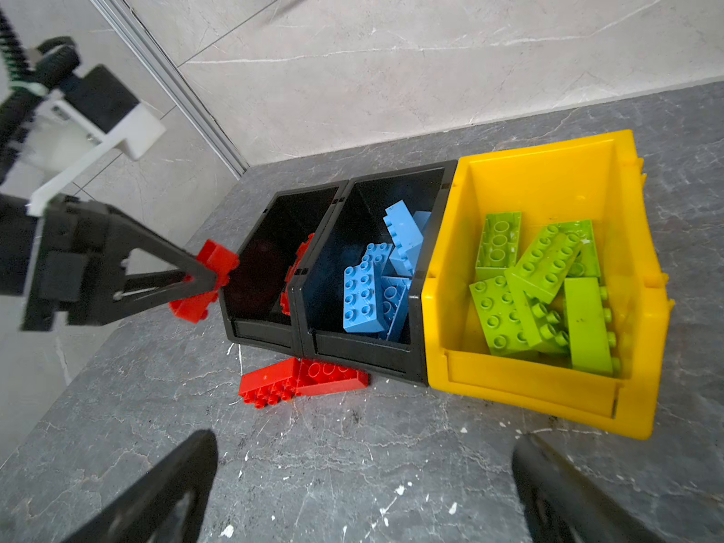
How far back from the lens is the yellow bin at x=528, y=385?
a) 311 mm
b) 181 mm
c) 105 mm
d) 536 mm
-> b)
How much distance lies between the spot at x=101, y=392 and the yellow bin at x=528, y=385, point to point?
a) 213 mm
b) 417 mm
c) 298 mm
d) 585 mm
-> d)
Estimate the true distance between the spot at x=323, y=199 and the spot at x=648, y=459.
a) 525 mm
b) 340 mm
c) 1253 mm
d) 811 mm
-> b)
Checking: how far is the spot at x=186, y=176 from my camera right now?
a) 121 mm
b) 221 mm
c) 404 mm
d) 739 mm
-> d)
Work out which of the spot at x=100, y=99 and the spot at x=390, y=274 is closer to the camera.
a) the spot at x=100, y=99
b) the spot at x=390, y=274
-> a)
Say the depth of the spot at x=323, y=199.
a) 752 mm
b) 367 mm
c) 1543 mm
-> b)
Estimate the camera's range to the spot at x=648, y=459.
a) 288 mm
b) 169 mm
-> b)
